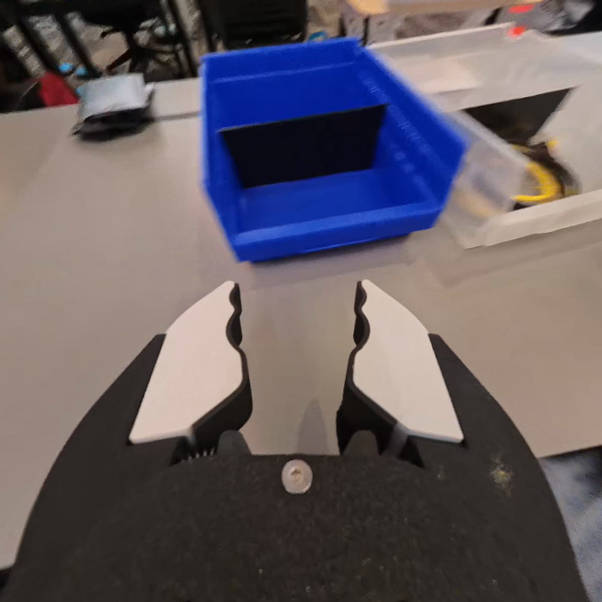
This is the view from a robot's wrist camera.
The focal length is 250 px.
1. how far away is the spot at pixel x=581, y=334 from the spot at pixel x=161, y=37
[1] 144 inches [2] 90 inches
1
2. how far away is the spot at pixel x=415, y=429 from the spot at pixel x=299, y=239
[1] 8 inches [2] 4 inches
1
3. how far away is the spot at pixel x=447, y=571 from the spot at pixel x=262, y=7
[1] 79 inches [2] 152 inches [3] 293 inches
1
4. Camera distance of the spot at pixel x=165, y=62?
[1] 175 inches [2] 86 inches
2
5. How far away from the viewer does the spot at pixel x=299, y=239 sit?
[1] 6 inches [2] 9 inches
2
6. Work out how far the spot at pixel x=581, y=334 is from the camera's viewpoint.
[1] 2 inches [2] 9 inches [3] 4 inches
2
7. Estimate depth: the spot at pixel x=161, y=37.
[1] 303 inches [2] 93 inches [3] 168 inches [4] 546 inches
2
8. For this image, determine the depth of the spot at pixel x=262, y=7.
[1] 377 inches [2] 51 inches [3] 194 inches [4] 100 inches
2
